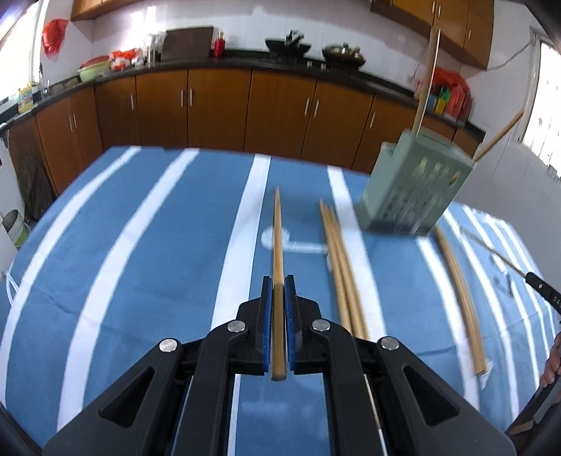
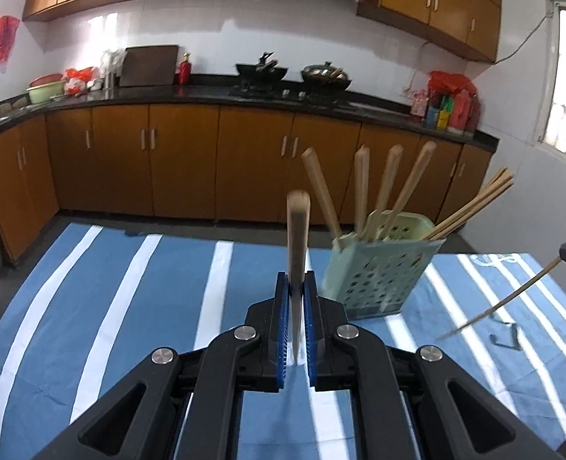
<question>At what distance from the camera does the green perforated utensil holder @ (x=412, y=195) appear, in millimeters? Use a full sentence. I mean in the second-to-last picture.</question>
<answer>The green perforated utensil holder @ (x=412, y=195) is at a depth of 240 mm.</answer>
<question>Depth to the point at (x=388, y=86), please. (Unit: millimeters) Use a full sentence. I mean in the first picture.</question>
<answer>The estimated depth of the point at (x=388, y=86) from the camera is 1488 mm.</answer>
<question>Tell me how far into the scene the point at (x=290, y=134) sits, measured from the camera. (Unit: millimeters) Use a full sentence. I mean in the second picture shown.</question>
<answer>Relative to the camera, the point at (x=290, y=134) sits at a depth of 1331 mm.</answer>
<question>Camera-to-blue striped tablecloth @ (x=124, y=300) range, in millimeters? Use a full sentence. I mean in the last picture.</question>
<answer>The z-distance from the camera to the blue striped tablecloth @ (x=124, y=300) is 319 mm.</answer>
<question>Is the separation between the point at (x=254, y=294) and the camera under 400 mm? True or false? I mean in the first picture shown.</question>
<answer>True.</answer>
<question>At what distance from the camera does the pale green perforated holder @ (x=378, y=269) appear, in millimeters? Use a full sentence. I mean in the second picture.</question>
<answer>The pale green perforated holder @ (x=378, y=269) lies at roughly 303 mm from the camera.</answer>
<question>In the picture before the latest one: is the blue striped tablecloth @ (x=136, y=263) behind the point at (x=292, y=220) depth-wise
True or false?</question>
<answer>False.</answer>
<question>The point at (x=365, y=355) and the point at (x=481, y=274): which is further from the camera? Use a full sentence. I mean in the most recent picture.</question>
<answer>Comparing how far the point at (x=365, y=355) and the point at (x=481, y=274) are from the camera, the farther is the point at (x=481, y=274).</answer>
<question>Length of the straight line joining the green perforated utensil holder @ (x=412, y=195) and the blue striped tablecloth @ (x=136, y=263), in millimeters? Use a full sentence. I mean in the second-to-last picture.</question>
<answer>A string stretched from the green perforated utensil holder @ (x=412, y=195) to the blue striped tablecloth @ (x=136, y=263) would measure 324 mm.</answer>
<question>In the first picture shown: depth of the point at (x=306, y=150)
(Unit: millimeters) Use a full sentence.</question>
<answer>The camera sees the point at (x=306, y=150) at a depth of 1393 mm.</answer>
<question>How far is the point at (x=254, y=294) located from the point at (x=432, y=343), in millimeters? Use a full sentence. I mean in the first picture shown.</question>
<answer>Measured point to point, the point at (x=254, y=294) and the point at (x=432, y=343) are 197 mm apart.</answer>
